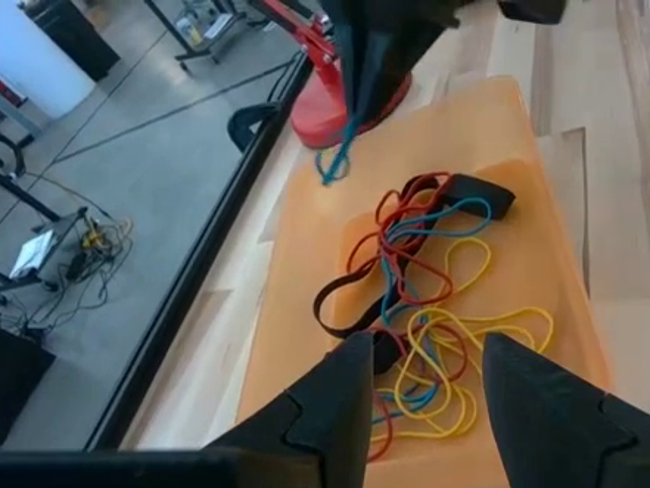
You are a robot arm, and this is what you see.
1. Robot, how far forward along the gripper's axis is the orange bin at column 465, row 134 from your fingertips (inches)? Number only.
12
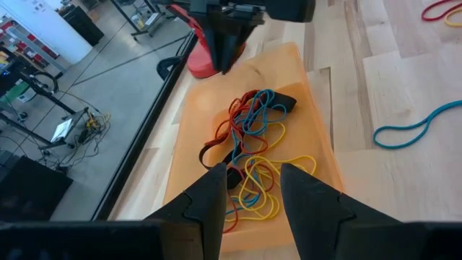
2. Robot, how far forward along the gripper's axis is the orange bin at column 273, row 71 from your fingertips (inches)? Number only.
11
